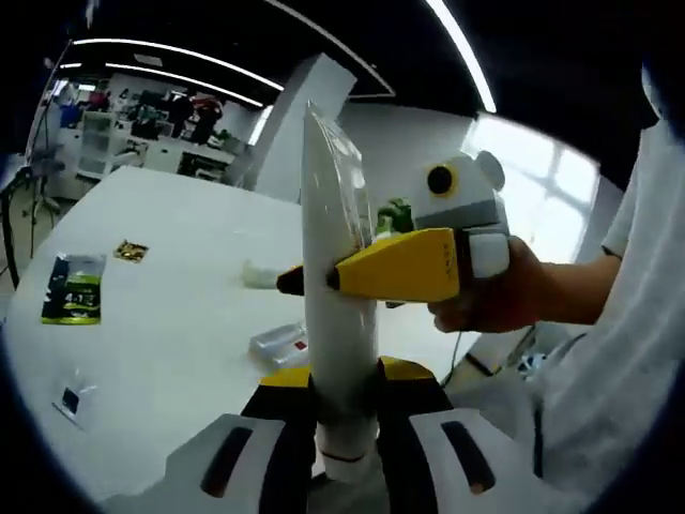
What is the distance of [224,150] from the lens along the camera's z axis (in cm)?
289.9

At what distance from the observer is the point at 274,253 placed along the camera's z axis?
571 millimetres

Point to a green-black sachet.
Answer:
(73, 289)

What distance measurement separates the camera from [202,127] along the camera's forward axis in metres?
2.97

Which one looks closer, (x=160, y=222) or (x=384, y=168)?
(x=160, y=222)

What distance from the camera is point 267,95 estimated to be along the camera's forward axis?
161.26 inches

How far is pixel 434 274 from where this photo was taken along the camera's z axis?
0.07m

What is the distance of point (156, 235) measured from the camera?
1.181 feet

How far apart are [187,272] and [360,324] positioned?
0.37 meters

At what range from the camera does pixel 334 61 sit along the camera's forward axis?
221.1 centimetres

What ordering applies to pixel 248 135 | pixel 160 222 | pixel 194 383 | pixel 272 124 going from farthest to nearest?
pixel 248 135 → pixel 272 124 → pixel 160 222 → pixel 194 383

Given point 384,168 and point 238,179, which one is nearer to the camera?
point 238,179

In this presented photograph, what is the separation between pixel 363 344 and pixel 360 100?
167.37 inches

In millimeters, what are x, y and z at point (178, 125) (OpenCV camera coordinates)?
(-2935, -2291, 2636)

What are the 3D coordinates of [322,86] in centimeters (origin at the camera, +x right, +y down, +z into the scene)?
(-31.4, -226.0, 237.3)

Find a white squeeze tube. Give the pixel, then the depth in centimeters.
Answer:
(333, 213), 7.6 centimeters

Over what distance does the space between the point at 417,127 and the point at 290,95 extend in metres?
1.76

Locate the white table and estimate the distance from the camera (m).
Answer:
[182,213], 0.504 m

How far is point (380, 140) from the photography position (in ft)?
9.78

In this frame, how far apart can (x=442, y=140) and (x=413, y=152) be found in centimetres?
42.7

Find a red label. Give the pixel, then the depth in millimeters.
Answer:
[301,346], 279 millimeters

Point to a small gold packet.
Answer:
(131, 251)
